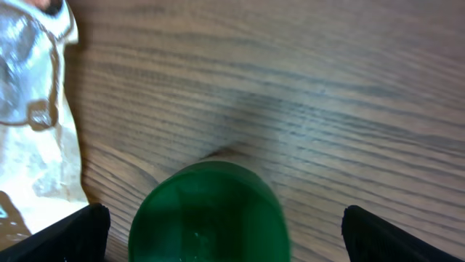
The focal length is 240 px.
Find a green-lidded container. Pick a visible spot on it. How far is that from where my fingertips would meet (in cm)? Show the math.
Where the fingertips would meet: at (229, 216), depth ≈ 9.5 cm
Green-lidded container: at (208, 218), depth ≈ 9.0 cm
Forward = object depth − fingertip depth = 9.0 − 9.5 = -0.5 cm
Right of the fingertips ≈ -0.8 cm
Down from the fingertips ≈ -0.1 cm
Straight-line distance = √(forward² + right² + down²) = √((-0.5)² + (-0.8)² + (-0.1)²) = 0.9 cm
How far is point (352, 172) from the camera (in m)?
0.168
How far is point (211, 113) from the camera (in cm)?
17.9
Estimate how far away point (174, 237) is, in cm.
9.1
